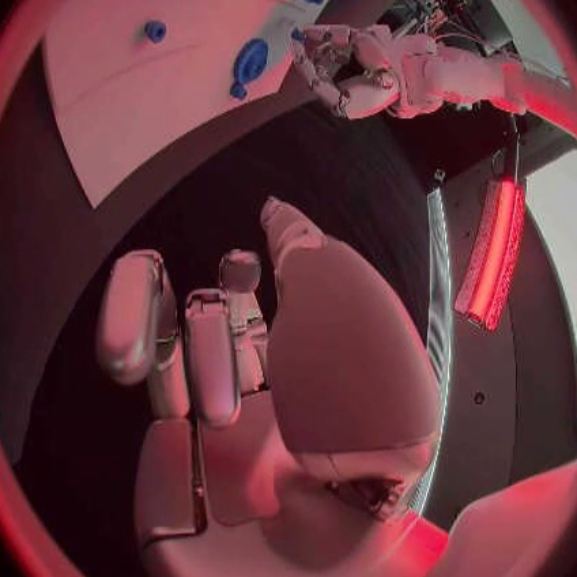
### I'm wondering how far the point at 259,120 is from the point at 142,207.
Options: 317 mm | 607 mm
317 mm

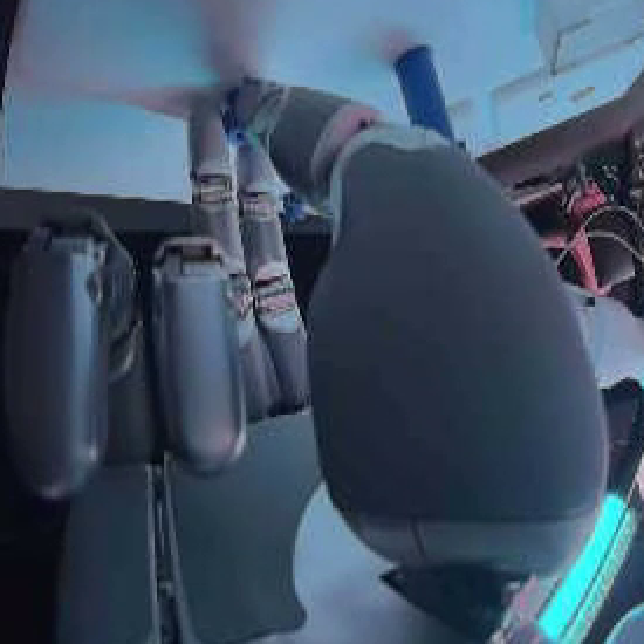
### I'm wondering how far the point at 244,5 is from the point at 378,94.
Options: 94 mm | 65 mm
94 mm

